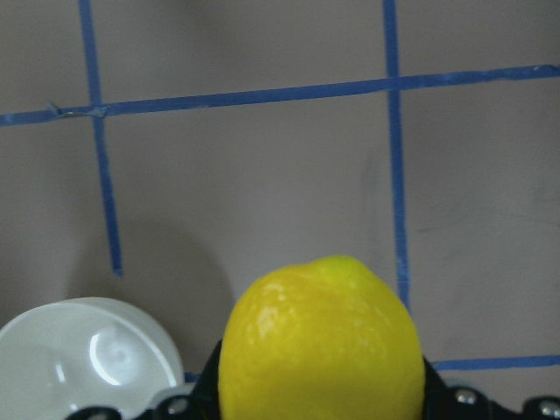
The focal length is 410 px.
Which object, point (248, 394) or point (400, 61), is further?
point (400, 61)

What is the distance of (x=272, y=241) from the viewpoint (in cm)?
34.7

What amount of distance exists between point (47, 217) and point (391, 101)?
310mm

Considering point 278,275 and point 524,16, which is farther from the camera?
point 524,16

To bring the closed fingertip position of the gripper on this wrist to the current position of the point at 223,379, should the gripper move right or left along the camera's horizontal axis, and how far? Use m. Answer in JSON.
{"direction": "left", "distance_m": 0.030}

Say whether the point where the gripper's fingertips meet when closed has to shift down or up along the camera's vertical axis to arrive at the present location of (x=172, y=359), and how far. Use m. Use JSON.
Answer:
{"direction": "down", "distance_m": 0.059}

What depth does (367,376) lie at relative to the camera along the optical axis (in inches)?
4.77

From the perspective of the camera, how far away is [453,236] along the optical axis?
1.104 feet

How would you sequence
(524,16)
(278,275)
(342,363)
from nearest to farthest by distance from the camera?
(342,363) < (278,275) < (524,16)

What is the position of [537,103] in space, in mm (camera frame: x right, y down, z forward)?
(201, -84, 319)

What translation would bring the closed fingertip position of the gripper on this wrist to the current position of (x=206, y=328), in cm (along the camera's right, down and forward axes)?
(-7.8, 4.7, 20.1)

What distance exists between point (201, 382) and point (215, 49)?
277 mm

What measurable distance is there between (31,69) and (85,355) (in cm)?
25.4

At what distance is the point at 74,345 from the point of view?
36.2 centimetres

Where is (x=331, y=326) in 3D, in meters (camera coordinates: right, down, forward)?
(0.015, 0.036, 0.124)

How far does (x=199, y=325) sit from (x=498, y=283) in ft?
0.845

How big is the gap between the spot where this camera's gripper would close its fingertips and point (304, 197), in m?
0.193

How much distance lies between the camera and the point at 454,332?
0.347 metres

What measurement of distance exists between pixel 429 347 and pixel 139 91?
1.074 ft

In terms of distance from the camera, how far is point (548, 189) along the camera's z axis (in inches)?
12.87

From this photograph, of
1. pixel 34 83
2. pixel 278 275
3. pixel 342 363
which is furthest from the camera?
pixel 34 83

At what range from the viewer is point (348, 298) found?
131mm

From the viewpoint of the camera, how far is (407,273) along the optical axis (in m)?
0.343

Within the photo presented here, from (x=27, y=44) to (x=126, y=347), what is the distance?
274 mm

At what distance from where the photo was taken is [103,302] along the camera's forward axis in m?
0.316

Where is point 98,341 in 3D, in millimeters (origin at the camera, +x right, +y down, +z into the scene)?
(-165, 118, 365)

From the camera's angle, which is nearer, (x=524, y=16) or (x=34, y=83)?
(x=524, y=16)
